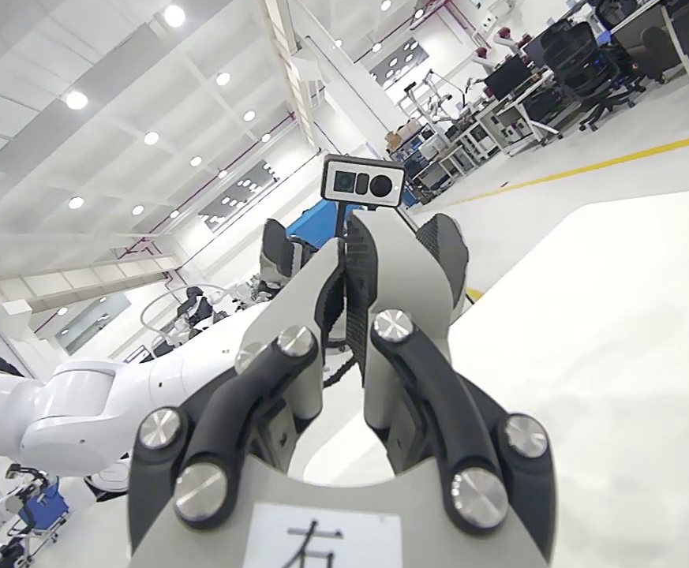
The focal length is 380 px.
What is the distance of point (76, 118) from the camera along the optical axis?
12.738 ft

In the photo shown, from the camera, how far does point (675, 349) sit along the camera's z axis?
0.931ft

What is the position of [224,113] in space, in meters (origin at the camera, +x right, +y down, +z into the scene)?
(-1.882, -2.747, 5.666)

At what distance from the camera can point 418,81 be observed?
258.08 inches

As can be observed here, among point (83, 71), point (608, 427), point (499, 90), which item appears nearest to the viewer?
point (608, 427)

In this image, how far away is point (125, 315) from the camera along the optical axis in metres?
6.59

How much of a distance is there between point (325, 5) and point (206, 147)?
2917 millimetres

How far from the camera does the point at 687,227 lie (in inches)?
14.43

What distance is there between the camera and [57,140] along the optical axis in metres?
3.93

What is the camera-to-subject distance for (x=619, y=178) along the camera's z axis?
243.9cm

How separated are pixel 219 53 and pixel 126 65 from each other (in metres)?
1.28

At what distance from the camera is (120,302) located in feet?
21.69

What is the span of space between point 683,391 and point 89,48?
15.243 ft

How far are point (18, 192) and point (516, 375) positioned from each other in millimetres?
5701

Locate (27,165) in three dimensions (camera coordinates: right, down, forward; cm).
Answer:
(-367.0, -135.5, 393.2)

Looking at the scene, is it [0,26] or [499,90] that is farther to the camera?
[499,90]

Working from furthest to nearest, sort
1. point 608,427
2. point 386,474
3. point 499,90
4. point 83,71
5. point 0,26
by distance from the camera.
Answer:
1. point 499,90
2. point 83,71
3. point 0,26
4. point 386,474
5. point 608,427

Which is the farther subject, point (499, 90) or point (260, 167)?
point (260, 167)

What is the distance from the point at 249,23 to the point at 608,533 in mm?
5717

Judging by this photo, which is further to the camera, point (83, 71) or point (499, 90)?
point (499, 90)

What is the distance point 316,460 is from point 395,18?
301.62 inches

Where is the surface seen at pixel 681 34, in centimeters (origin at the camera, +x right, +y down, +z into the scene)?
(233.4, -169.8, 234.3)

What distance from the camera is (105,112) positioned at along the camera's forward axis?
4.09 m
